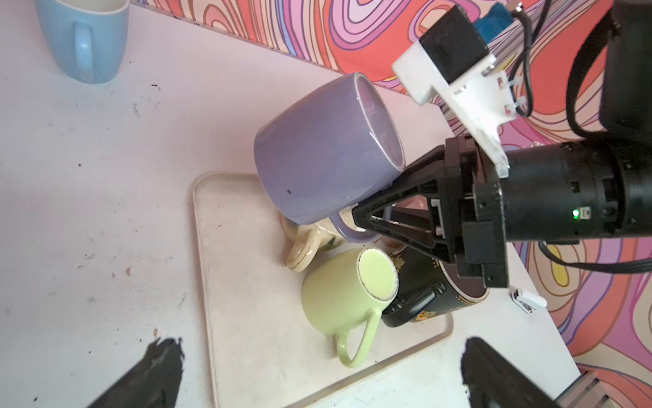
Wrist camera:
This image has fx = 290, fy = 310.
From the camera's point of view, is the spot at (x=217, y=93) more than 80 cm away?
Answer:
No.
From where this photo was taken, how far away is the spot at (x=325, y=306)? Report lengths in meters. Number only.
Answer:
0.343
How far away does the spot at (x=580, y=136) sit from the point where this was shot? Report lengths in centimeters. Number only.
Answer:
17.6
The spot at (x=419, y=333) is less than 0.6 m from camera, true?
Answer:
Yes.
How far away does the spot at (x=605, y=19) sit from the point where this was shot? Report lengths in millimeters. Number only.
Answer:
137
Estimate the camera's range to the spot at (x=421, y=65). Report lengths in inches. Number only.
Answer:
6.6
